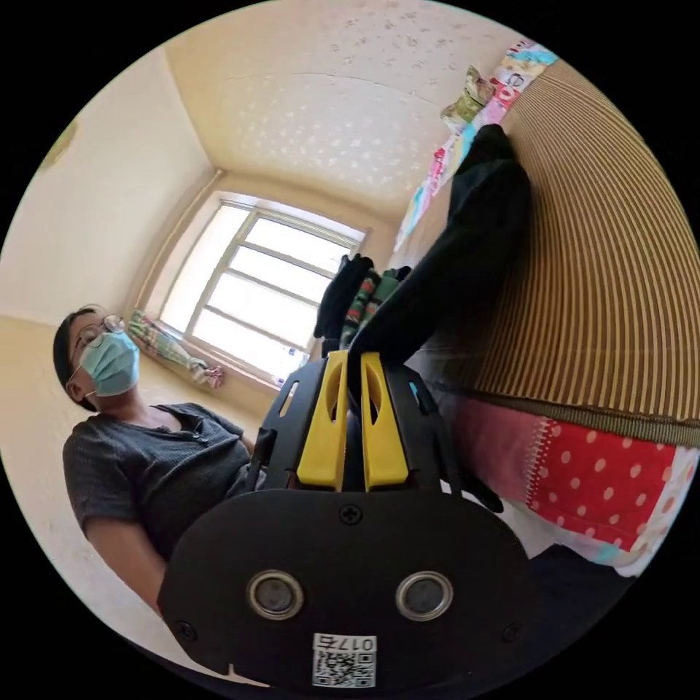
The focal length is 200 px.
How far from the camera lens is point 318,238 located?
2083 mm

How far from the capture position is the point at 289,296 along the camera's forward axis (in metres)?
2.02

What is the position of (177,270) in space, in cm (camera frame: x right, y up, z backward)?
(-220.0, 109.7, -189.9)

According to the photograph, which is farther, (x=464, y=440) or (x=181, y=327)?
(x=181, y=327)

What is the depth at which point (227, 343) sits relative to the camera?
6.398 feet

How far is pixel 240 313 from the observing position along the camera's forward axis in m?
1.99

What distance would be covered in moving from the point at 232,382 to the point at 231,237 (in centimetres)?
177.1

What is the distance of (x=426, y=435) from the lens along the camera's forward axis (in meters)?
0.07

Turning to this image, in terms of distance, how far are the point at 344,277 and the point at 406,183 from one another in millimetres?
1431

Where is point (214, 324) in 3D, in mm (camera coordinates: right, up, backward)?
(-1504, 358, -1957)

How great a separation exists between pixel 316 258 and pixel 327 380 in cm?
227.7

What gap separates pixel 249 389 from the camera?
5.873 ft

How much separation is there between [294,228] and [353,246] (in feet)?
2.48

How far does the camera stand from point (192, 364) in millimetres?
1581

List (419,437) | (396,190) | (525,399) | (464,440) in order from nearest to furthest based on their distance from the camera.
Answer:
1. (419,437)
2. (525,399)
3. (464,440)
4. (396,190)

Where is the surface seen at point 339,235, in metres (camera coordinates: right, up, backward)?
(-0.119, 1.347, -2.036)

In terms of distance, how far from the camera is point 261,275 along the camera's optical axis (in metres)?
2.03

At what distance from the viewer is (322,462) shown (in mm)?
62

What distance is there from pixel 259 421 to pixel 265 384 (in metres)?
0.35

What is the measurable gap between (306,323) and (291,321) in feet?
0.53

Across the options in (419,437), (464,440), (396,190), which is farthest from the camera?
(396,190)

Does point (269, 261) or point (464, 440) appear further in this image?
point (269, 261)

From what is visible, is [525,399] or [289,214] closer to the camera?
[525,399]
